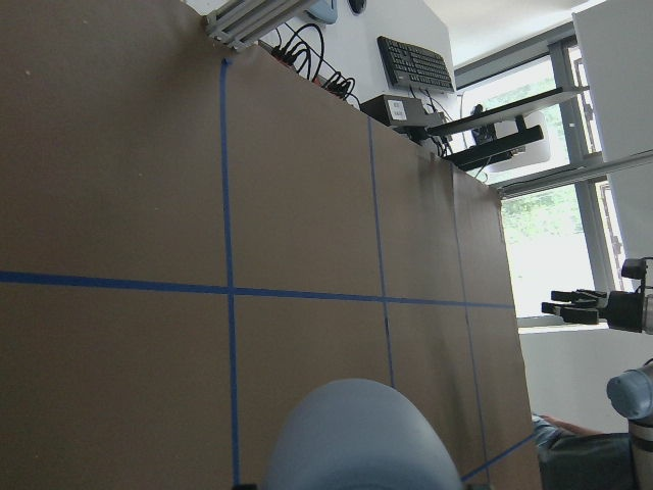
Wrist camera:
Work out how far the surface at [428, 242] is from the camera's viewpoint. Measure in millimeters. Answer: 1149 millimetres
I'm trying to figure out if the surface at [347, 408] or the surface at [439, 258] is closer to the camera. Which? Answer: the surface at [347, 408]
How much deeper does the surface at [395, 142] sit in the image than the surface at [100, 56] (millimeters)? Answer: 547 millimetres
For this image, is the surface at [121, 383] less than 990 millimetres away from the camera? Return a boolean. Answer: true
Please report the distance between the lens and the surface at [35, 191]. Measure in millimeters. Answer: 479 millimetres
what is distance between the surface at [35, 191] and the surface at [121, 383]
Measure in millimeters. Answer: 220 millimetres
